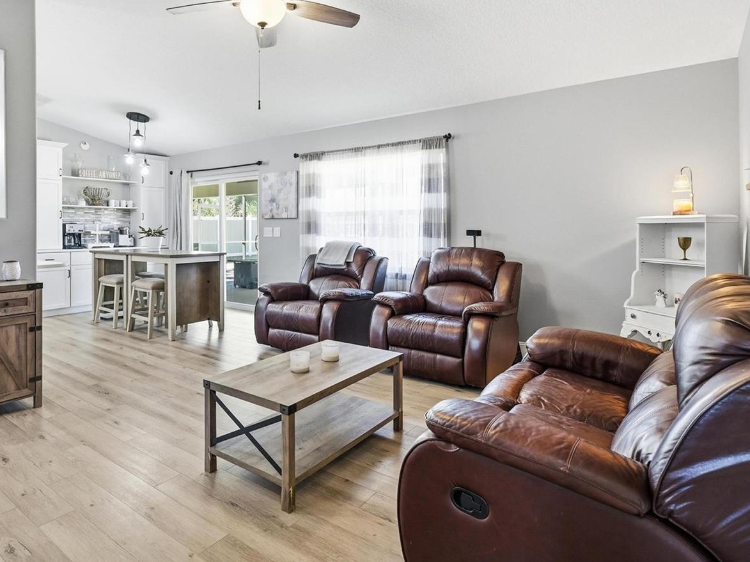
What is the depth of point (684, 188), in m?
3.373
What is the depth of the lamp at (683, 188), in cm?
344.0
